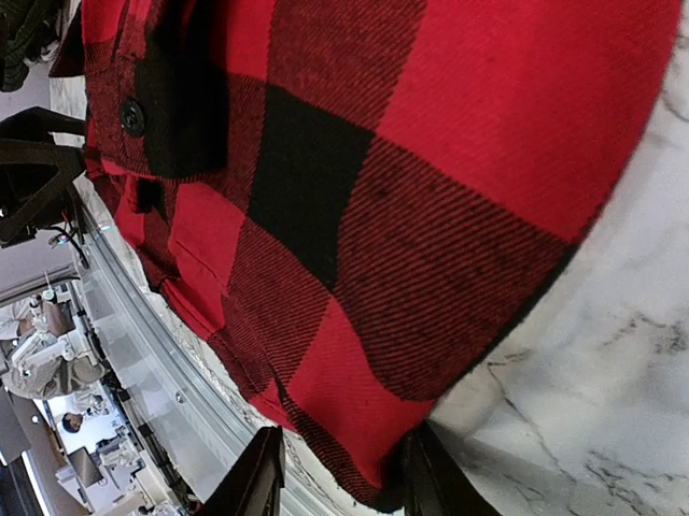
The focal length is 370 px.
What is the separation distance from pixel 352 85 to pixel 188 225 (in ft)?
0.282

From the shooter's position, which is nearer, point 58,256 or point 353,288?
point 353,288

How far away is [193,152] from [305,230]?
0.133 feet

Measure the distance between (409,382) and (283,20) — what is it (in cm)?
8.3

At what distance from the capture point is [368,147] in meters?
0.066

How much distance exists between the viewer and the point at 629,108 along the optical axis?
0.127 feet

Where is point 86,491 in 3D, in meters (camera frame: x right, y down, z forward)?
(-2.228, 2.114, 2.326)

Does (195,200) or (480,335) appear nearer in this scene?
(480,335)

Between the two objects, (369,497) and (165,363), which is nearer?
(369,497)

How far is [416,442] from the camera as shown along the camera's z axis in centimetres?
8.1

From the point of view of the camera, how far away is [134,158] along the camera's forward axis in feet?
0.332

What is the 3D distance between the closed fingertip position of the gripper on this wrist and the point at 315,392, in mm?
16

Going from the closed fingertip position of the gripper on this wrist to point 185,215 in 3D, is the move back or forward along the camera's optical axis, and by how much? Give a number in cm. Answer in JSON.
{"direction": "forward", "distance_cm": 3.1}

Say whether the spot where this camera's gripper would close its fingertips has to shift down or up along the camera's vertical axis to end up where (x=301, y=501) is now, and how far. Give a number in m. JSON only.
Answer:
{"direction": "down", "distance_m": 0.086}

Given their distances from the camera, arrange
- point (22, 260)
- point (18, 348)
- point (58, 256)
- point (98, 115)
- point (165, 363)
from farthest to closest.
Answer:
point (18, 348), point (58, 256), point (22, 260), point (165, 363), point (98, 115)

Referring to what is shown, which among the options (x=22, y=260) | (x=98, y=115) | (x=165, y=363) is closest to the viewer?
(x=98, y=115)

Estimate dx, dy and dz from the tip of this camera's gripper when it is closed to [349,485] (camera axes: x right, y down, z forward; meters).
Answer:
(0.003, 0.015, 0.001)

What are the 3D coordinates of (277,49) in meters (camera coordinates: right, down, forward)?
(-0.013, -0.045, 0.073)

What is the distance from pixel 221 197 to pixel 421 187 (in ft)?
0.220

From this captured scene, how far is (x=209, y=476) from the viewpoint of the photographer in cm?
35.5

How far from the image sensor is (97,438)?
8.992 feet

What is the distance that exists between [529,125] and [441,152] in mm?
15

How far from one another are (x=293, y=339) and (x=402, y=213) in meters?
0.050

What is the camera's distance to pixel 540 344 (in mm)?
63

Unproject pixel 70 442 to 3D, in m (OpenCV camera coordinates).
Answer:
(-2.569, 1.809, 2.640)

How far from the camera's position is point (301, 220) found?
84mm

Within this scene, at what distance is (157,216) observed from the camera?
158mm
